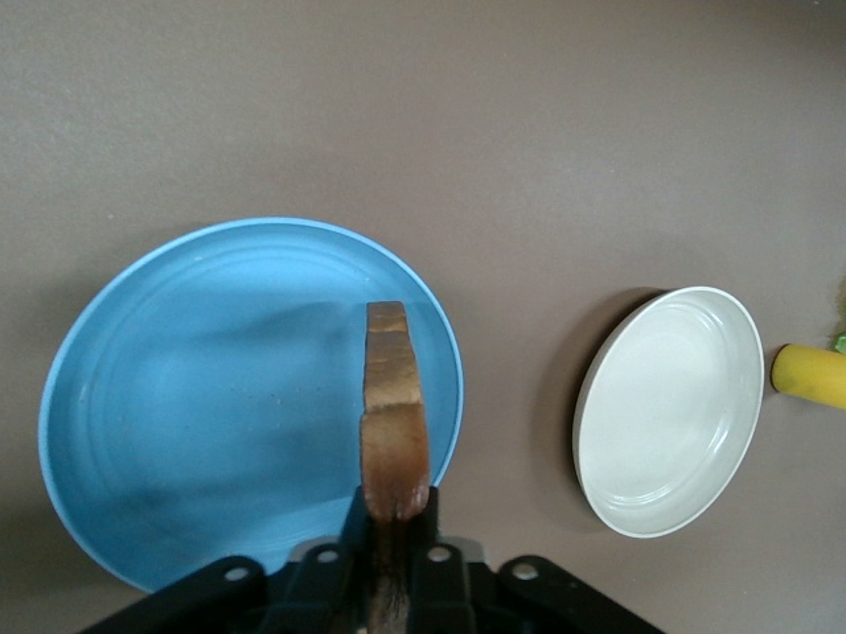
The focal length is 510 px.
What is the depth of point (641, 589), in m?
0.448
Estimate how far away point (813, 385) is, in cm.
44.8
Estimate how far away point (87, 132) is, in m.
0.219
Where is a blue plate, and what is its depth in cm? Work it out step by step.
Position in the image: (198, 428)
Opposite edges: (51, 498), (432, 293)
Span in pixels = sqrt((432 - 51)**2 + (498 - 293)**2) = 433 px
Physical span ~ 19.6 cm
Distance = focal length * physical span / span in pixels = 510 * 19.6 / 433 = 23.1 cm
